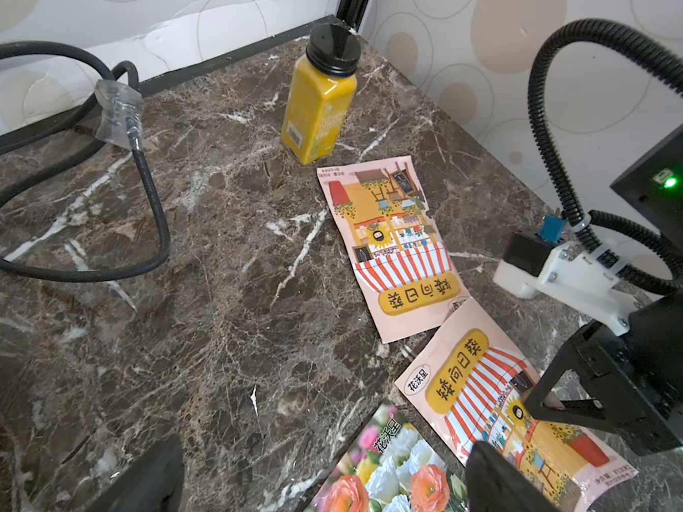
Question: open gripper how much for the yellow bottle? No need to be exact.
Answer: 5 cm

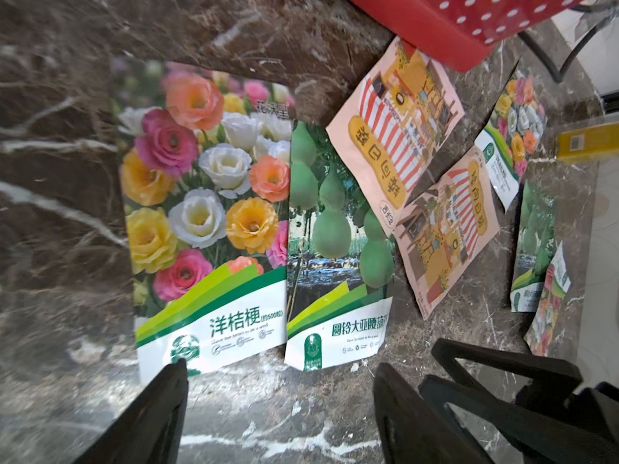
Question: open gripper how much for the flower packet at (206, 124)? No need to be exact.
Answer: 10 cm

